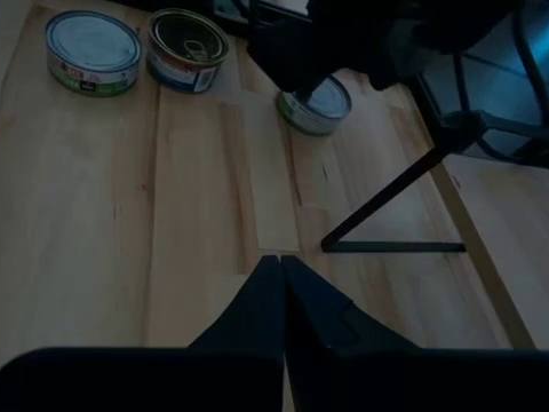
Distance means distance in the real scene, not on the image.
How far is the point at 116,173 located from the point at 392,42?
254mm

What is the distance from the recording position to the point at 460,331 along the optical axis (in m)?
0.38

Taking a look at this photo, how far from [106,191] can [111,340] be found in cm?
12.1

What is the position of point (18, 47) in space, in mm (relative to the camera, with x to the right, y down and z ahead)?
(-247, -153, 334)

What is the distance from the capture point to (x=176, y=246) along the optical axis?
0.30 meters

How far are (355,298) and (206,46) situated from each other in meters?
0.29

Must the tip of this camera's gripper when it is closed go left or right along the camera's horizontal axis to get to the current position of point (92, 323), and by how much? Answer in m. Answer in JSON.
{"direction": "left", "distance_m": 0.125}

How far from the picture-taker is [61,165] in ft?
0.95

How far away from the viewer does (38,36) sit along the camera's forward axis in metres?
0.35

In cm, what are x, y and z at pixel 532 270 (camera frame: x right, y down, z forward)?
(15.1, 3.8, 22.9)

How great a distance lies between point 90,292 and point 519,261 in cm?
27.6

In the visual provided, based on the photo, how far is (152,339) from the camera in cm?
25.2

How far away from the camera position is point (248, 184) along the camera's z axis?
0.36 meters

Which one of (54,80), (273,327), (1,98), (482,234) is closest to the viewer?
(273,327)

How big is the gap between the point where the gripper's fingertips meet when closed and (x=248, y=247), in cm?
21.8

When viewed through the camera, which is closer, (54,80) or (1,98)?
(1,98)

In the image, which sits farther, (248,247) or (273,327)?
(248,247)

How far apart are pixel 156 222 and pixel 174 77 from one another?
16.4 cm

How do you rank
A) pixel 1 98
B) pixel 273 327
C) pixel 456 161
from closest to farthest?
pixel 273 327, pixel 456 161, pixel 1 98

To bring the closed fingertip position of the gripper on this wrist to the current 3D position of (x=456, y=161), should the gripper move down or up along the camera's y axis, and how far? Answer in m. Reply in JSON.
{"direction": "up", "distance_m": 0.049}

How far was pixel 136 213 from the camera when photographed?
29.7 cm

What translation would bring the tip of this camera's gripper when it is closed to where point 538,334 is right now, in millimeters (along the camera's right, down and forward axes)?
(135, 47, 92)

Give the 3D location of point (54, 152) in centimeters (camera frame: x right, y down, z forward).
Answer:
(-18.5, -4.5, 29.4)

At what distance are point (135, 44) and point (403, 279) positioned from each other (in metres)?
0.35

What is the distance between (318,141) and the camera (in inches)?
17.45

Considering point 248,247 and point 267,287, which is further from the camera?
point 248,247

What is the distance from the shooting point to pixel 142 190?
0.31 meters
